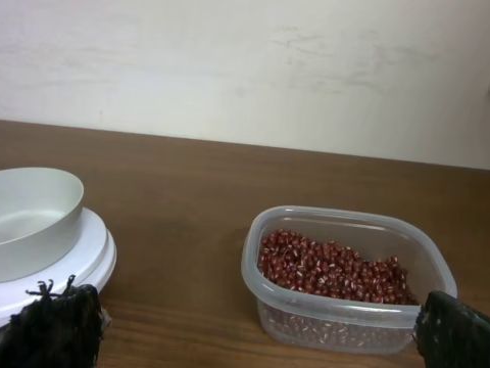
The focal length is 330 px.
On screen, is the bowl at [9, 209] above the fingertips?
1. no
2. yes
2.
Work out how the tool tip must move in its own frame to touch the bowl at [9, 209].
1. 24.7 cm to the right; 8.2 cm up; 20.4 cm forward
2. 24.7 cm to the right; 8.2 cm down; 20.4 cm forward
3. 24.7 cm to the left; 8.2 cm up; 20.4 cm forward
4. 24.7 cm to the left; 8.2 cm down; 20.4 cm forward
4.
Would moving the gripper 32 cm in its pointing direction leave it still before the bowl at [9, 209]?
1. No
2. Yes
1.
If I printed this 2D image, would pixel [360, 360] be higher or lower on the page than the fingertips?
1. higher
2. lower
2.
